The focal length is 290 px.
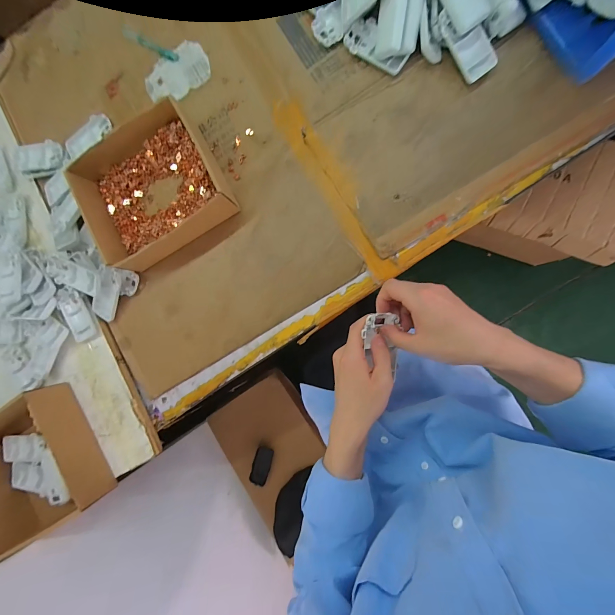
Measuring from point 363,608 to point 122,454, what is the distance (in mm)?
417

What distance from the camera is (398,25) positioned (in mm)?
379

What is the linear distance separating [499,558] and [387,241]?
1.149ft

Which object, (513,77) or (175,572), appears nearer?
(513,77)

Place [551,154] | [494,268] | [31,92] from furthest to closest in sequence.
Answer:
1. [494,268]
2. [31,92]
3. [551,154]

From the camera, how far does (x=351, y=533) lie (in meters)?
0.35

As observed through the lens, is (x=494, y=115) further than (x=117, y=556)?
No

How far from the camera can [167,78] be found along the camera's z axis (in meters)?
0.49

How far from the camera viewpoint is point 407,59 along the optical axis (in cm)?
40.9

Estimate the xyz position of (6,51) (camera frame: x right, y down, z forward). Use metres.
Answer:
(-0.578, -0.493, 0.559)

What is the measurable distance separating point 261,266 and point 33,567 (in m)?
0.57

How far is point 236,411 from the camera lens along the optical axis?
89.2 centimetres

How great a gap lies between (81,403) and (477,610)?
0.58 meters

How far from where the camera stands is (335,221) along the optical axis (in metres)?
0.44

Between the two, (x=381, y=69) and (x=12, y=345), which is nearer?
(x=381, y=69)

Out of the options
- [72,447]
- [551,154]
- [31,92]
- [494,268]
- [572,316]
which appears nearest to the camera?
[551,154]

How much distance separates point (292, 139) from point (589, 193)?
793 mm

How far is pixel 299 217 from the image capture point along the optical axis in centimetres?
44.7

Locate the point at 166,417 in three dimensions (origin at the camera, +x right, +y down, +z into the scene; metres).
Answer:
(-0.242, 0.189, 0.499)

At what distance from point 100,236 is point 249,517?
2.539ft

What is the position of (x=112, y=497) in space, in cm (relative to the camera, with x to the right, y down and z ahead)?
(-39.2, 38.3, 58.5)

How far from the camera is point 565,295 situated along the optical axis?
105.3 cm

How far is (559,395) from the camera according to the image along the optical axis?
0.29m
